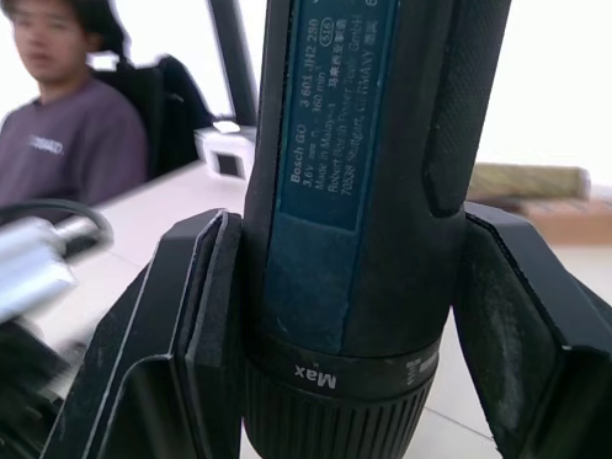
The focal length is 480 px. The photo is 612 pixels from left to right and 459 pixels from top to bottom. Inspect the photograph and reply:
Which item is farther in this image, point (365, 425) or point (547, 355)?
point (365, 425)

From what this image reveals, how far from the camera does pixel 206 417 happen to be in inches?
2.40

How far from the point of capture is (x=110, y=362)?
0.190 ft

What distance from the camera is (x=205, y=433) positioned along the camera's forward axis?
0.062m

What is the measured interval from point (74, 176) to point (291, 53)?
96.1 cm

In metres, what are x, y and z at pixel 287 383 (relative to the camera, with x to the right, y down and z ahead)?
(-0.003, 0.026, 0.083)

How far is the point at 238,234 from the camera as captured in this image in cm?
8.2

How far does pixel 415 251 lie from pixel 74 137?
962 millimetres

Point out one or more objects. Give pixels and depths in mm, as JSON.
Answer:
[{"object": "seated person", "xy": [60, 135], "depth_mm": 900}]

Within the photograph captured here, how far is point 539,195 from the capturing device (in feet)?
1.672

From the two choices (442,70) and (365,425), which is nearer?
(442,70)

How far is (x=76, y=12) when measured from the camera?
897mm

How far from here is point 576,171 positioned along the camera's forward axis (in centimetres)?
50.0

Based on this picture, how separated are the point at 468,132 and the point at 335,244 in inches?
0.96

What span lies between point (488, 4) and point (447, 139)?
18 millimetres

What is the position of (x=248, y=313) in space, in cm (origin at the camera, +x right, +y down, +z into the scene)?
(-1.0, 1.4, 8.3)

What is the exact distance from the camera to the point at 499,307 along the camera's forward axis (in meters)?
0.073
